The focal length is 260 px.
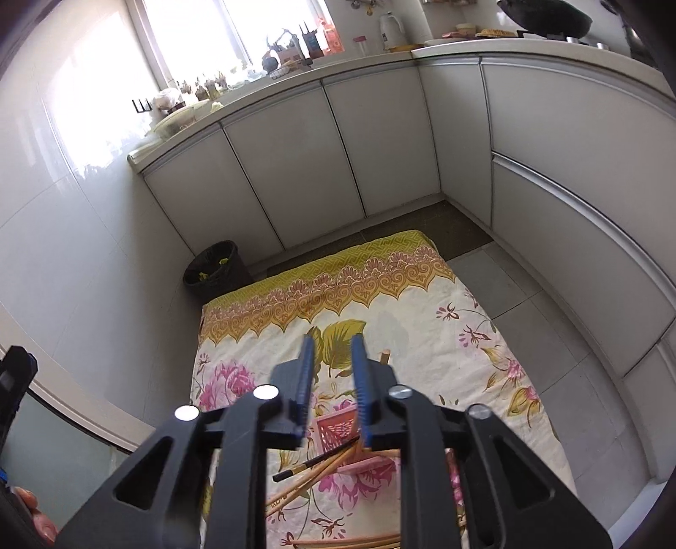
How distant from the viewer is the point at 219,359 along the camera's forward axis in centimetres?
52.2

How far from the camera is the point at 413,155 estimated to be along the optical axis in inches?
39.87

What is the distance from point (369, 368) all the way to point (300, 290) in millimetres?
509

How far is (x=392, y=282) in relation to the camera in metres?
0.536

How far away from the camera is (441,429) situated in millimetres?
65

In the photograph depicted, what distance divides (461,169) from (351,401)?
94.3cm

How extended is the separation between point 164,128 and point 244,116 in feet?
1.427

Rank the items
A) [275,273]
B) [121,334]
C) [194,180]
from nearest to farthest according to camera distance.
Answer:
[121,334] → [194,180] → [275,273]

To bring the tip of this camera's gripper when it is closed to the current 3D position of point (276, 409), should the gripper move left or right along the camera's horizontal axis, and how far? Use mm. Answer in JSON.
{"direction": "left", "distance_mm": 19}

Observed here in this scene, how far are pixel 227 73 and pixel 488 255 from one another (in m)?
1.649

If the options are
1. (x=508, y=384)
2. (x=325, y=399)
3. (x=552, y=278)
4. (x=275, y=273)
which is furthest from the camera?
(x=275, y=273)

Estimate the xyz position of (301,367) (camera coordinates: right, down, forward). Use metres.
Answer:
(-0.012, 0.034, 0.095)

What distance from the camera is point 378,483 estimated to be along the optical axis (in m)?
0.277

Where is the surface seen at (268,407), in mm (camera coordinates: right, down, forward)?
(-21, 40, 73)

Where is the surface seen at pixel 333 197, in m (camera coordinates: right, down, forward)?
(-0.002, -0.347, 1.075)

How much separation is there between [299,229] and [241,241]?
26.8cm

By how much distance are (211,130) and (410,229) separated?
37.34 inches

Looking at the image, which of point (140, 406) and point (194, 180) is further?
point (194, 180)

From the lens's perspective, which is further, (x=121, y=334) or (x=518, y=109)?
(x=121, y=334)

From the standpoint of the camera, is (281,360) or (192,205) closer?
(281,360)

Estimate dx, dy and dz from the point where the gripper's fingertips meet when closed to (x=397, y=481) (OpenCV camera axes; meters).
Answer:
(0.087, 0.243, 0.142)

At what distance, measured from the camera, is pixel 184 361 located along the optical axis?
29.44 inches

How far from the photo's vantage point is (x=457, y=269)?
2.969ft

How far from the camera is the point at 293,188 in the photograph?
1008mm

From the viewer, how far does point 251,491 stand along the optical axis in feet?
0.139

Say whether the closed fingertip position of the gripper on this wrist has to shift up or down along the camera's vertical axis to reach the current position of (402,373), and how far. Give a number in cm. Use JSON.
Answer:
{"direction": "down", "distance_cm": 11.7}

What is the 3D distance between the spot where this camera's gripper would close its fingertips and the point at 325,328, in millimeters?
385
